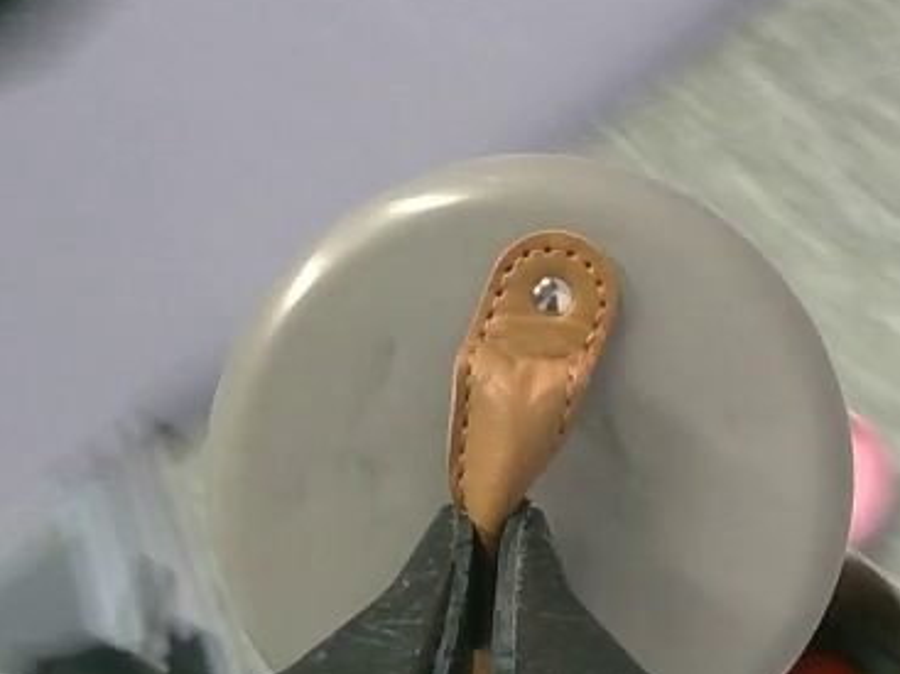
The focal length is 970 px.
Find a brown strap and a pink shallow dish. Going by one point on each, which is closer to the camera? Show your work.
Brown strap: pixel (548, 305), depth: about 14.5 cm
Pink shallow dish: pixel (881, 457), depth: about 52.6 cm
Compare the depths: 14.5 < 52.6
Closer: brown strap
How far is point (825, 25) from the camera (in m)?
0.717
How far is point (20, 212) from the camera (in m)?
0.608
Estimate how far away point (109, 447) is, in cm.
77.0
